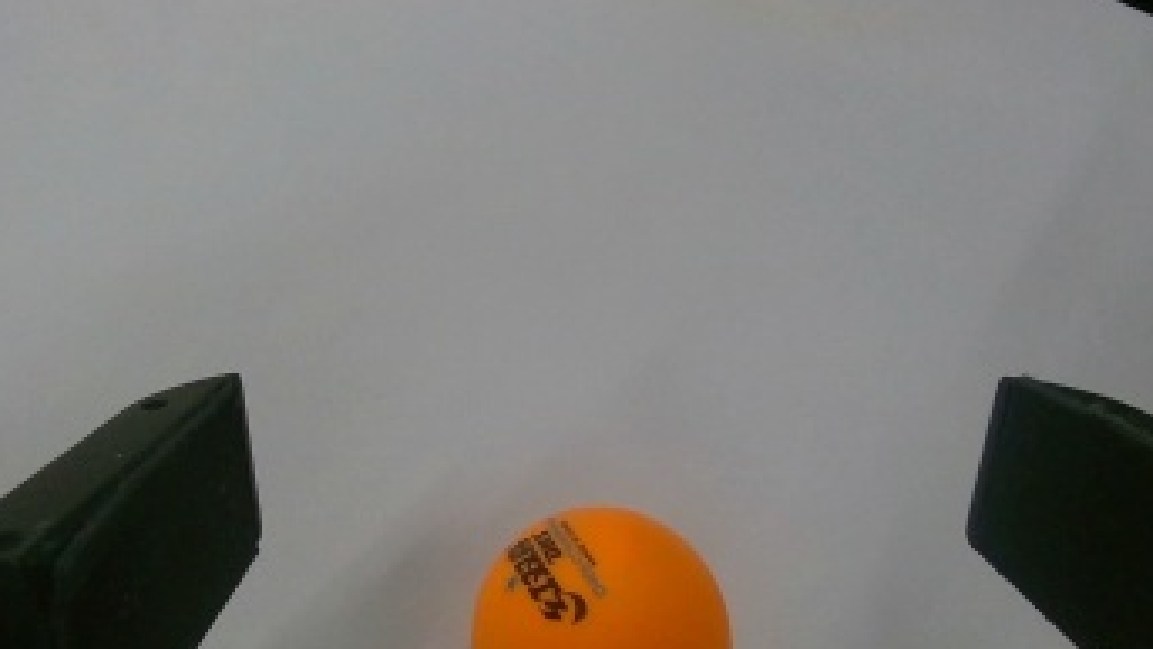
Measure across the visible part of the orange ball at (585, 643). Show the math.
Actual size ≈ 3.8 cm
Edge pixels: (472, 643), (731, 643)
Size in pixels = 731 − 472 = 259 px
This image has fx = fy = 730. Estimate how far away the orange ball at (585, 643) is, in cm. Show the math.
Depth = focal length × actual size / size in pixels = 730 × 3.8 / 259 = 10.7 cm
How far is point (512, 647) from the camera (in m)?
0.102
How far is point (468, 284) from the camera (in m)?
0.176
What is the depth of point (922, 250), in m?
0.206
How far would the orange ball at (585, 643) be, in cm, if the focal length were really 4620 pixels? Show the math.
Depth = focal length × actual size / size in pixels = 4620 × 3.8 / 259 = 67.8 cm
